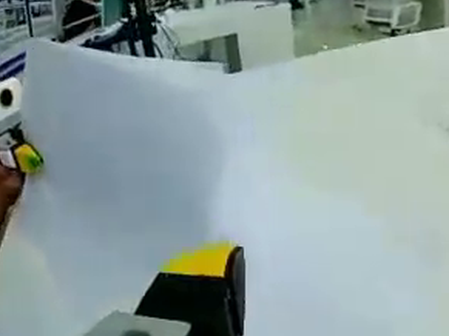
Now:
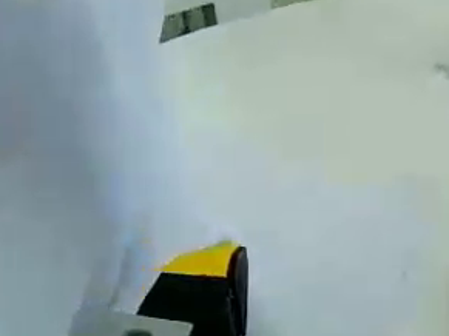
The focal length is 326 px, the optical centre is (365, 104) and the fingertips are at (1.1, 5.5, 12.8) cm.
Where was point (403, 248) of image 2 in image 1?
[407, 286]
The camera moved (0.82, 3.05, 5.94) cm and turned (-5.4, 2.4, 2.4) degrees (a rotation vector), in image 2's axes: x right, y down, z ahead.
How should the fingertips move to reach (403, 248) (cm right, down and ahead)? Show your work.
Match in image 1: (407, 286)
Lens distortion: too large to triangulate
Estimated depth ≈ 14.3 cm
Right of the camera ≈ 1.8 cm
Down from the camera ≈ 6.9 cm
From the fingertips = (right, down, depth) - fingertips = (1.8, 6.9, 14.3) - (1.1, 5.5, 12.8) = (0.7, 1.4, 1.5) cm
Is that point where the fingertips would close? no
